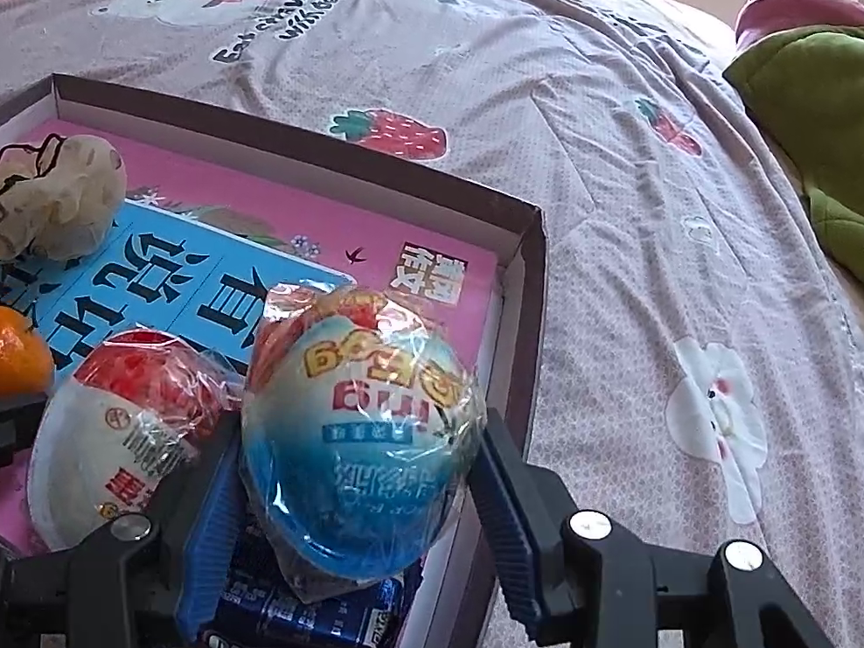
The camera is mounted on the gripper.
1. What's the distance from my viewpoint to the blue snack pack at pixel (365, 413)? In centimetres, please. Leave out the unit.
9.6
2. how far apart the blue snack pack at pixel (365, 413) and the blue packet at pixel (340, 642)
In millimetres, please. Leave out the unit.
53
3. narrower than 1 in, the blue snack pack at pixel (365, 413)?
No
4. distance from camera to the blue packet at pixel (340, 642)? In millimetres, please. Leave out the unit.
96
